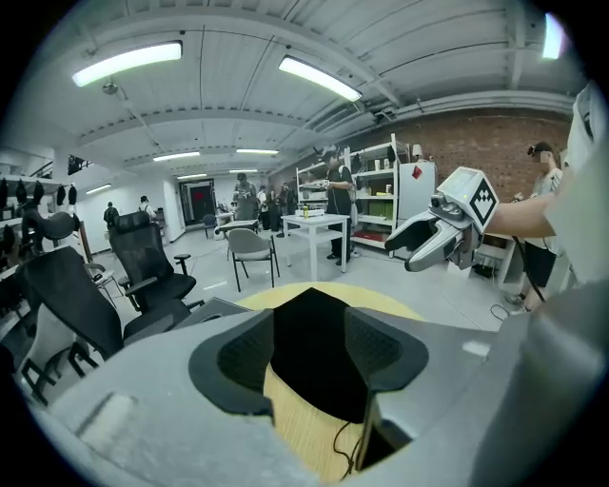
| 3D dist point column 304, row 139 to point column 383, row 267 (meters) | 3.94 |
| distance point column 330, row 333 to point column 239, row 229 (meters) | 1.27 |
| lens-to-point column 239, row 229 distance (meters) | 1.30 |
| sensor-to-point column 330, row 333 distance (meters) | 0.29 |
| farther target (point column 375, row 265, point column 324, row 325) | point column 375, row 265 |
| point column 334, row 277 camera depth (meters) | 1.89 |
| point column 304, row 139 distance from lens (meters) | 3.70 |
| d(point column 324, row 325, point column 375, row 265) (meters) | 2.05 |
